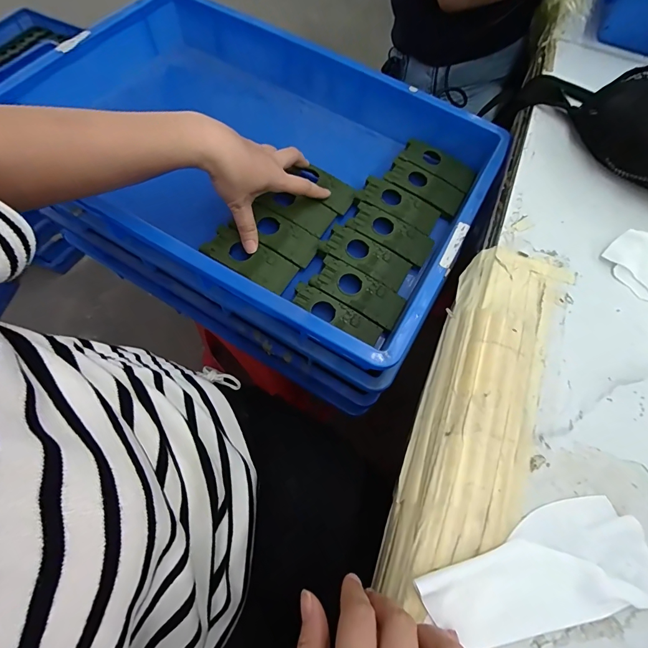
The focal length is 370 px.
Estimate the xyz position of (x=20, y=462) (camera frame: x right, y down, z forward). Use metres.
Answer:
(-0.119, 0.054, 0.143)

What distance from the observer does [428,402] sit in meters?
0.291

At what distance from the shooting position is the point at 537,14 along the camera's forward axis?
0.590 metres

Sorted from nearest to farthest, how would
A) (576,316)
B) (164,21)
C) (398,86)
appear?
(576,316) → (398,86) → (164,21)

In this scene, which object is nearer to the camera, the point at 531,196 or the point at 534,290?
the point at 534,290

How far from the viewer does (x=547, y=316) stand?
1.037ft

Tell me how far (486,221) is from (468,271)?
70 millimetres

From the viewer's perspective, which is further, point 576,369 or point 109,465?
point 576,369

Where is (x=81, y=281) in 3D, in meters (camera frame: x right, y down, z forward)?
(-0.775, -0.134, 1.169)

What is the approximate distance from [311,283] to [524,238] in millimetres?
216

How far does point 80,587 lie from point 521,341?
0.316 m

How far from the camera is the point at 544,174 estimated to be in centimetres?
39.6

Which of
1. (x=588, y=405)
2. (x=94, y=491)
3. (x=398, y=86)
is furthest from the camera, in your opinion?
(x=398, y=86)

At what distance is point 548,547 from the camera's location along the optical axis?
235mm

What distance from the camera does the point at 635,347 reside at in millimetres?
311

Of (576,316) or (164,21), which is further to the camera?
(164,21)

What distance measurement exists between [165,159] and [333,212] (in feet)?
0.670

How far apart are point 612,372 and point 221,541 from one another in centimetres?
34.8

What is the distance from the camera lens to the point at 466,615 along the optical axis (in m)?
0.220

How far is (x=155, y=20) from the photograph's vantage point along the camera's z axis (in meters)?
0.543

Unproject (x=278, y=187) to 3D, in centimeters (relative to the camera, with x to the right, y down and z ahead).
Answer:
(-4.9, -14.7, 39.5)

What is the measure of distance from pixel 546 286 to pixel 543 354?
0.226 ft

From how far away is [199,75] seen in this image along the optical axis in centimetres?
58.9
